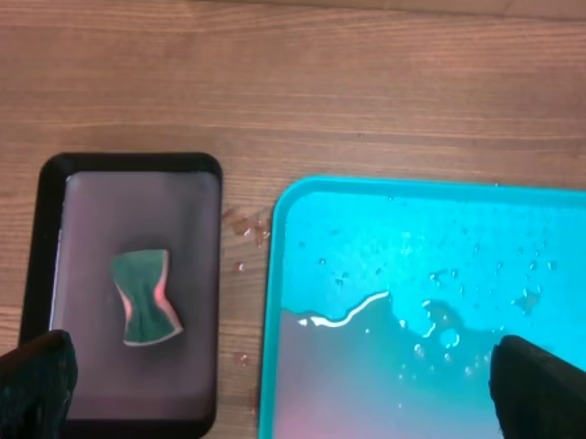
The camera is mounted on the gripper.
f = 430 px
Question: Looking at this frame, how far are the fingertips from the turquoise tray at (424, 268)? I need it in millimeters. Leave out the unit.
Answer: 384

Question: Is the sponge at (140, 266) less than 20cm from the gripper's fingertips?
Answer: no

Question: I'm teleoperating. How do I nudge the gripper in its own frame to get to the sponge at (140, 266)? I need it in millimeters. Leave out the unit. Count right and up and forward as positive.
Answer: -140, -169, 277

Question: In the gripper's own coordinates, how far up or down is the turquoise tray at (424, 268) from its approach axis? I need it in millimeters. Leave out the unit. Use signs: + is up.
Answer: -186

